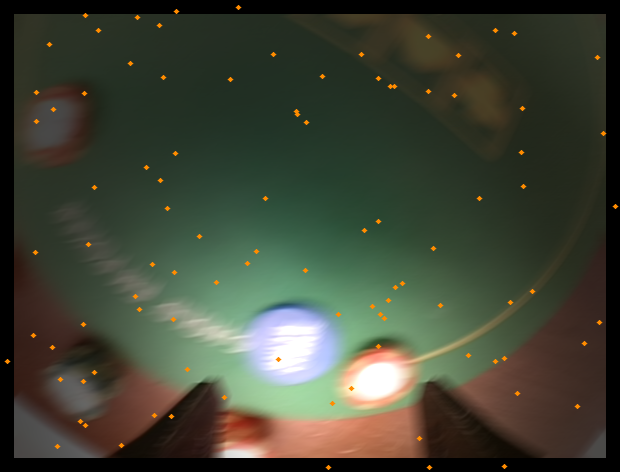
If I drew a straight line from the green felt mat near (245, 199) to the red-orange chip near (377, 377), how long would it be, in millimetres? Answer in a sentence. The vector from the green felt mat near (245, 199) to the red-orange chip near (377, 377) has a length of 121 millimetres.
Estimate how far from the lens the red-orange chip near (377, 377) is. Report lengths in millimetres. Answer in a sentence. The camera's distance to the red-orange chip near (377, 377) comes out to 163 millimetres.
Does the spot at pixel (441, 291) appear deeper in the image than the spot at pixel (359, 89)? Yes.
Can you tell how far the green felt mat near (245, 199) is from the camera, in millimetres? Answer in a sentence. From the lens, the green felt mat near (245, 199) is about 152 millimetres away.
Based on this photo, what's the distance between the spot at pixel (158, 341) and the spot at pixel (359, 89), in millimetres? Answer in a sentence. The segment joining the spot at pixel (158, 341) and the spot at pixel (359, 89) has a length of 177 millimetres.
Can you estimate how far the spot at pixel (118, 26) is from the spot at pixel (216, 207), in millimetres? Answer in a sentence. The spot at pixel (216, 207) and the spot at pixel (118, 26) are 125 millimetres apart.
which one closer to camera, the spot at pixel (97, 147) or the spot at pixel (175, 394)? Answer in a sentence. Depth-wise, of the spot at pixel (97, 147) and the spot at pixel (175, 394), the nearer is the spot at pixel (97, 147).
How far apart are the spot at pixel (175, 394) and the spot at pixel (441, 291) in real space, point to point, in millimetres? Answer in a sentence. The spot at pixel (441, 291) lies at a distance from the spot at pixel (175, 394) of about 175 millimetres.
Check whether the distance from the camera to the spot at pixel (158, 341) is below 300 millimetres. Yes.
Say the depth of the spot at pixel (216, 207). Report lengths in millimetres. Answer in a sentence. Relative to the camera, the spot at pixel (216, 207) sits at a depth of 151 millimetres.
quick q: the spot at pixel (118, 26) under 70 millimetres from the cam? No.
